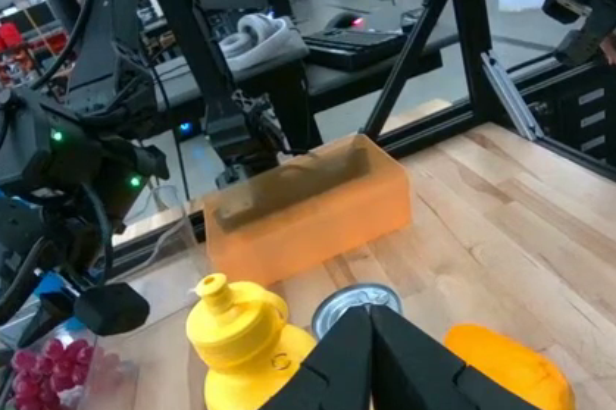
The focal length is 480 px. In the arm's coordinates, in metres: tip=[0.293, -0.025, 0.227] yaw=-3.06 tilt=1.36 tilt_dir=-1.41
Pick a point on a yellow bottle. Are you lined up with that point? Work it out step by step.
Yellow bottle: at (252, 347)
Where the gripper would land, going straight down: below the image
Error right in the image ≈ -0.079 m
Error up in the image ≈ 0.093 m
Image right, in the arm's axes = (cos(yaw), sin(yaw)) = (cos(-3.06), sin(-3.06)) = (-0.997, -0.082)
Image up, in the arm's axes = (-sin(yaw), cos(yaw)) = (0.082, -0.997)
Move = error right × image right + error up × image up = -0.079 × (-0.997, -0.082) + 0.093 × (0.082, -0.997) = (0.086, -0.086) m
Target = tip + move = (0.293, -0.025) + (0.086, -0.086) = (0.379, -0.111) m
Length of the move = √(0.086² + (-0.086)²) = 0.122 m
Lined up (within 0.02 m)? 0.122 ≥ 0.02, so no
